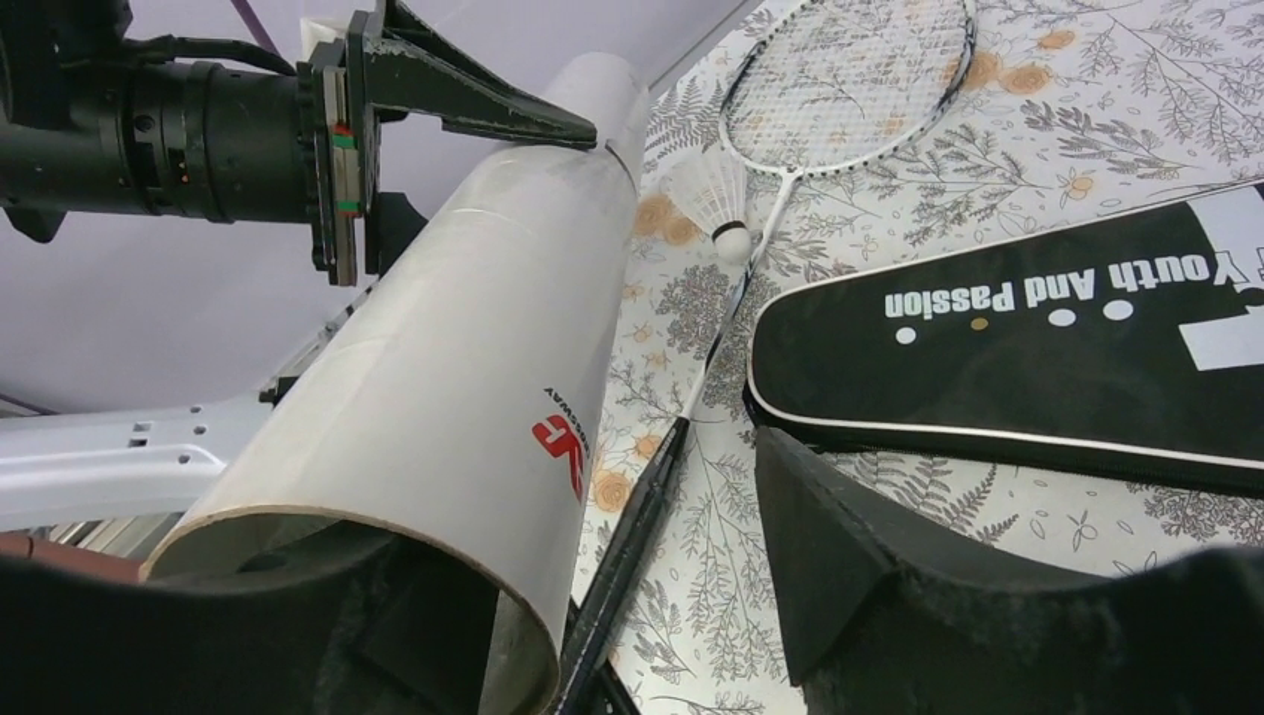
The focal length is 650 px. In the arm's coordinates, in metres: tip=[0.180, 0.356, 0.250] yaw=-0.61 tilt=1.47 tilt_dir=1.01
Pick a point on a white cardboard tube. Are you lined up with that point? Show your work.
White cardboard tube: pixel (453, 383)
Where the gripper would land, going straight down: (634, 443)
Offset right in the image: about -0.013 m
Offset up in the image: about -0.006 m (measured in the arm's xy plane; from this camera angle, the point appears above the landing spot)
Image right, in the arm's axes = (cos(yaw), sin(yaw)) = (cos(-0.61), sin(-0.61)) = (0.820, -0.573)
Image up, in the arm's axes = (-sin(yaw), cos(yaw)) = (0.573, 0.820)
Move = offset right * image right + offset up * image up = -0.013 * (0.820, -0.573) + (-0.006) * (0.573, 0.820) = (-0.014, 0.003) m
Goal = tip + move = (0.180, 0.356) + (-0.014, 0.003) = (0.166, 0.359) m
Distance to move = sqrt((-0.014)^2 + 0.003^2) = 0.014 m
Lined up (within 0.02 m)? 0.014 < 0.02, so yes
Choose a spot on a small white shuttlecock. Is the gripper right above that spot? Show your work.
Small white shuttlecock: pixel (704, 185)
Where the gripper would land, going straight down: (634, 443)
Offset right in the image: about -0.054 m (measured in the arm's xy plane; from this camera angle, the point appears right of the landing spot)
Offset up in the image: about 0.355 m
Image right, in the arm's axes = (cos(yaw), sin(yaw)) = (cos(-0.61), sin(-0.61)) = (0.820, -0.573)
Image up, in the arm's axes = (-sin(yaw), cos(yaw)) = (0.573, 0.820)
Move = offset right * image right + offset up * image up = -0.054 * (0.820, -0.573) + 0.355 * (0.573, 0.820) = (0.159, 0.322) m
Goal = tip + move = (0.180, 0.356) + (0.159, 0.322) = (0.339, 0.678) m
Distance to move = sqrt(0.159^2 + 0.322^2) = 0.359 m
Lined up (within 0.02 m)? 0.359 >= 0.02, so no
